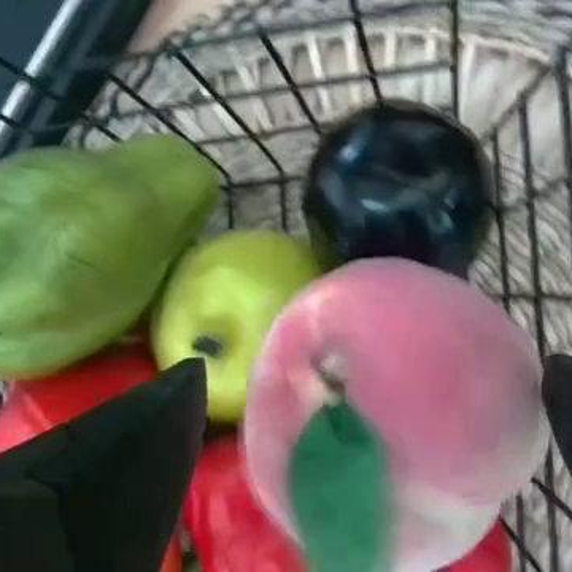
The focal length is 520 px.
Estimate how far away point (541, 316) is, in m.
0.205
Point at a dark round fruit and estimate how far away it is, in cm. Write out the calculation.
Location: (394, 181)
Opposite edges: (303, 179), (490, 192)
Apparent size = √((490 - 303)² + (192 - 179)²) = 187 px
Physical size ≈ 5.9 cm
Depth = focal length · physical size / apparent size = 520 · 5.9 / 187 = 16.4 cm
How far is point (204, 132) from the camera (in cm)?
24.1
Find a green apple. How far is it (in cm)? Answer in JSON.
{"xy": [218, 318], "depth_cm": 16.0}
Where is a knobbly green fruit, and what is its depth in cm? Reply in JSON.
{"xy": [53, 239], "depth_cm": 13.8}
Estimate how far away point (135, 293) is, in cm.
15.7
